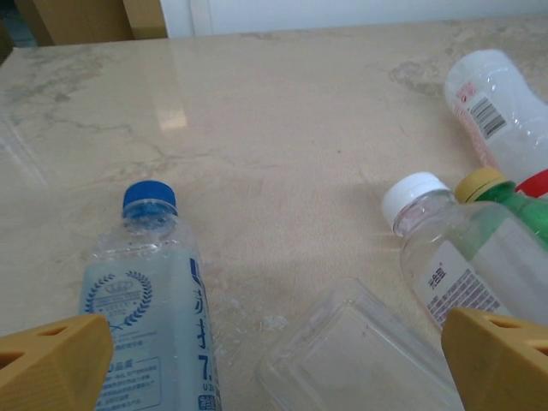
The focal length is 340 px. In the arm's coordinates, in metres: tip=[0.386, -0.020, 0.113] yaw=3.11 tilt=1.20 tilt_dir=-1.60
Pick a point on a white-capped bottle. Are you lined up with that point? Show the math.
White-capped bottle: pixel (437, 248)
Where the gripper would land if lowered vertically: (272, 404)
Error right in the image ~ 0.083 m
Error up in the image ~ 0.061 m
Image right, in the arm's axes = (cos(yaw), sin(yaw)) = (cos(3.11), sin(3.11)) = (-1.000, 0.032)
Image up, in the arm's axes = (-sin(yaw), cos(yaw)) = (-0.032, -1.000)
Move = error right * image right + error up * image up = 0.083 * (-1.000, 0.032) + 0.061 * (-0.032, -1.000) = (-0.085, -0.058) m
Goal = tip + move = (0.386, -0.020) + (-0.085, -0.058) = (0.301, -0.078) m
Distance to move = sqrt((-0.085)**2 + (-0.058)**2) = 0.103 m
Lined up (within 0.02 m)? 0.103 >= 0.02, so no
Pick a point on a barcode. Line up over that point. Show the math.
Barcode: pixel (485, 116)
Where the gripper would land if lowered vertically: (272, 404)
Error right in the image ~ 0.168 m
Error up in the image ~ 0.192 m
Image right, in the arm's axes = (cos(yaw), sin(yaw)) = (cos(3.11), sin(3.11)) = (-1.000, 0.032)
Image up, in the arm's axes = (-sin(yaw), cos(yaw)) = (-0.032, -1.000)
Move = error right * image right + error up * image up = 0.168 * (-1.000, 0.032) + 0.192 * (-0.032, -1.000) = (-0.174, -0.187) m
Goal = tip + move = (0.386, -0.020) + (-0.174, -0.187) = (0.212, -0.207) m
Distance to move = sqrt((-0.174)**2 + (-0.187)**2) = 0.255 m
Lined up already (within 0.02 m)? 0.255 >= 0.02, so no
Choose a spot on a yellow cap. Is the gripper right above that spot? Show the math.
Yellow cap: pixel (480, 183)
Where the gripper would land if lowered vertically: (272, 404)
Error right in the image ~ 0.131 m
Error up in the image ~ 0.115 m
Image right, in the arm's axes = (cos(yaw), sin(yaw)) = (cos(3.11), sin(3.11)) = (-1.000, 0.032)
Image up, in the arm's axes = (-sin(yaw), cos(yaw)) = (-0.032, -1.000)
Move = error right * image right + error up * image up = 0.131 * (-1.000, 0.032) + 0.115 * (-0.032, -1.000) = (-0.135, -0.111) m
Goal = tip + move = (0.386, -0.020) + (-0.135, -0.111) = (0.251, -0.131) m
Distance to move = sqrt((-0.135)**2 + (-0.111)**2) = 0.175 m
Lined up (within 0.02 m)? 0.175 >= 0.02, so no
